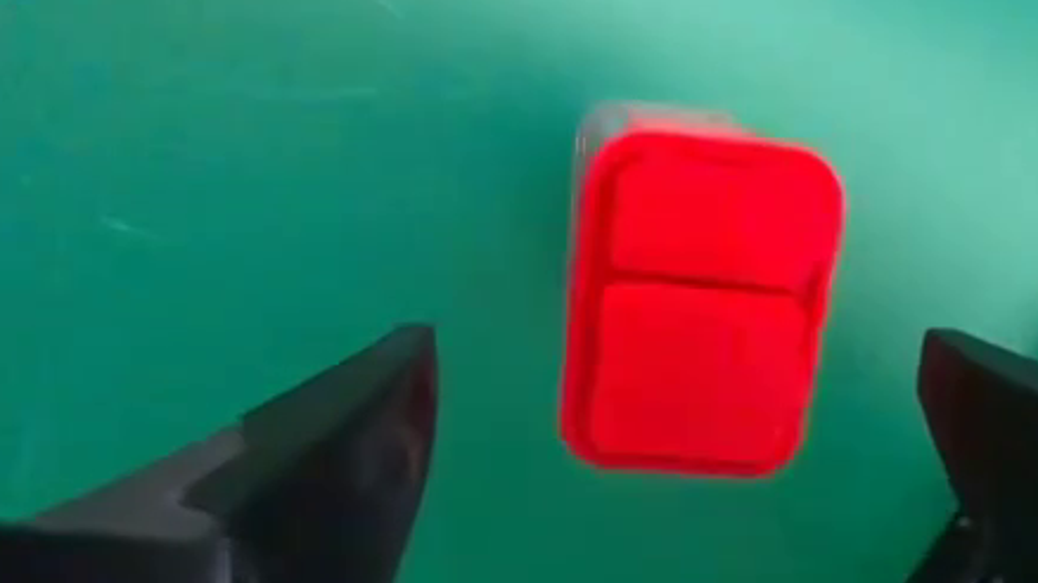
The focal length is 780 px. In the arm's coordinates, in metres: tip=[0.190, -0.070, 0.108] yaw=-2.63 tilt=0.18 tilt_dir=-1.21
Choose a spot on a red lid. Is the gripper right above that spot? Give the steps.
Red lid: at (707, 235)
Where the gripper would land: (667, 299)
Gap right in the image: about 0.006 m
Gap up in the image: about 0.011 m
Image right, in the arm's axes = (cos(yaw), sin(yaw)) = (cos(-2.63), sin(-2.63)) = (-0.872, -0.490)
Image up, in the arm's axes = (-sin(yaw), cos(yaw)) = (0.490, -0.872)
Move = gap right * image right + gap up * image up = 0.006 * (-0.872, -0.490) + 0.011 * (0.490, -0.872) = (0.000, -0.013) m
Target = tip + move = (0.190, -0.070) + (0.000, -0.013) = (0.190, -0.083) m
Length of the move = sqrt(0.000^2 + (-0.013)^2) = 0.013 m
Lined up (within 0.02 m)? 0.013 < 0.02, so yes
